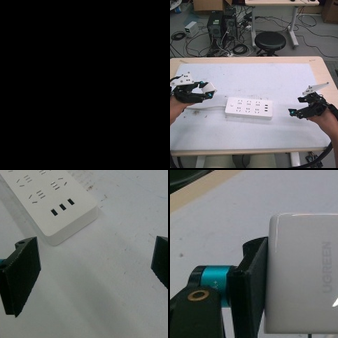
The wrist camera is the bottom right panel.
whether the white UGREEN charger @ column 324, row 276 is farther from the viewer than the point at column 244, row 197 Answer: no
Need to know the nearer one: the point at column 309, row 184 or the point at column 267, row 300. Answer: point at column 267, row 300
Depth to the point at column 251, row 321, please. (in inches) Number only. Answer: 3.2
distance the white UGREEN charger @ column 324, row 276 and the point at column 267, row 300
(in inches) Number only. Answer: 1.0
